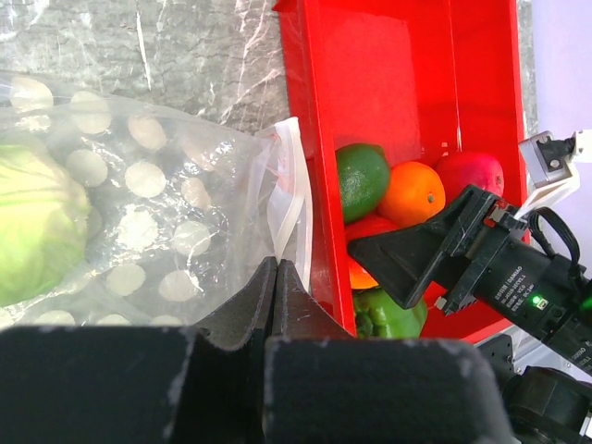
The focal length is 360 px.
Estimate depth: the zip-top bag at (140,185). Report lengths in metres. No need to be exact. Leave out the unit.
0.30

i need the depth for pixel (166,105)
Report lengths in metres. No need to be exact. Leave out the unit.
0.30

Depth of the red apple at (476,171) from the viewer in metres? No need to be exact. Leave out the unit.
0.41

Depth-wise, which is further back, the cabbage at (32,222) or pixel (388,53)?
pixel (388,53)

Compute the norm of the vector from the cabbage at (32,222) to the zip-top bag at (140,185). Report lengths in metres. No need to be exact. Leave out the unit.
0.09

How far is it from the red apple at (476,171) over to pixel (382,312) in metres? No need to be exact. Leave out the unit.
0.20

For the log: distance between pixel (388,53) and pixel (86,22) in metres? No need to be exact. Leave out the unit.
0.31

